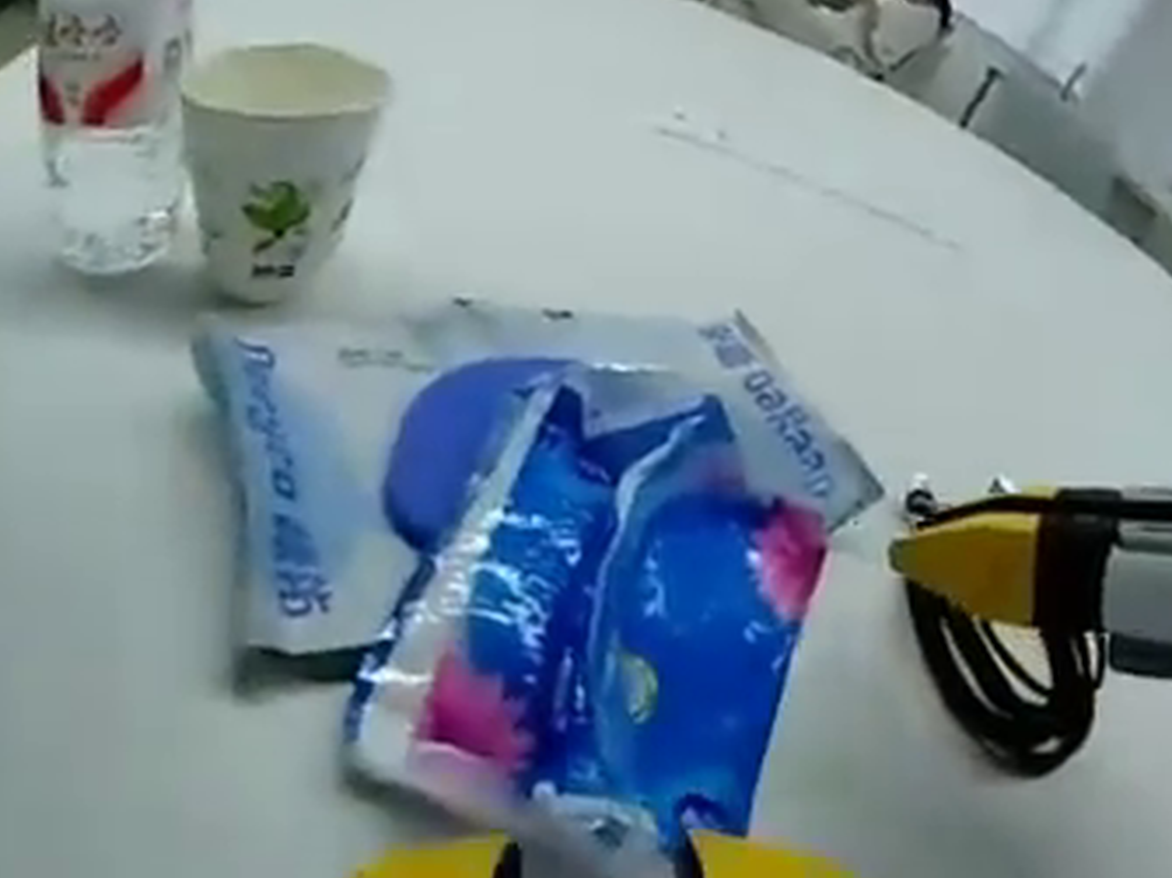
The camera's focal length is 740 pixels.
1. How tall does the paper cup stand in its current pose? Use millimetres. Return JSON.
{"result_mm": 82}
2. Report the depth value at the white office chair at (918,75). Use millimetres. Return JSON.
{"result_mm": 2691}
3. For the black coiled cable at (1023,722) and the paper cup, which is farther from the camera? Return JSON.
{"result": "black coiled cable"}
